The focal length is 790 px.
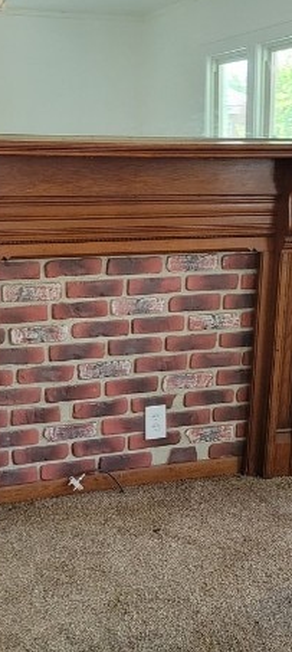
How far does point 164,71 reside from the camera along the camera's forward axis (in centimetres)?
239

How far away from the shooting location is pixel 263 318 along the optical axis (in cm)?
268

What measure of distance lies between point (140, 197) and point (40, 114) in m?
0.38

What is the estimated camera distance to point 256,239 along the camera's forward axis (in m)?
2.61

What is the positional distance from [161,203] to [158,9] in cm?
58

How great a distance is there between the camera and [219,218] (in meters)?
2.53

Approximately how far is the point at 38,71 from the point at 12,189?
349mm

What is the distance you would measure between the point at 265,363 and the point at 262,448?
0.30 meters

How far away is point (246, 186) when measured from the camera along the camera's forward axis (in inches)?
99.3

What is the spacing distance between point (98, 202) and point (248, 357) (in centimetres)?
79

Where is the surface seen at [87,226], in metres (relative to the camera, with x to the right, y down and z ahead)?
(-0.18, -0.30, 2.38)

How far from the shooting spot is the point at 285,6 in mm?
2480

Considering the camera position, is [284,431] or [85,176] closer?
[85,176]

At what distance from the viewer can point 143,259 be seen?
8.28 feet

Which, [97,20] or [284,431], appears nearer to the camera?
[97,20]

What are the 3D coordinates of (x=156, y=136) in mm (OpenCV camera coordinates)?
(31, -584, 2425)

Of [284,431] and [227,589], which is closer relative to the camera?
[227,589]

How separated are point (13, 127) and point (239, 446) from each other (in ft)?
4.38

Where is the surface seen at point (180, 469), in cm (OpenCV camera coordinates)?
(12, 50, 271)

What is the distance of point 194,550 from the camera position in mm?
2247

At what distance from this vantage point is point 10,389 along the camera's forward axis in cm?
245
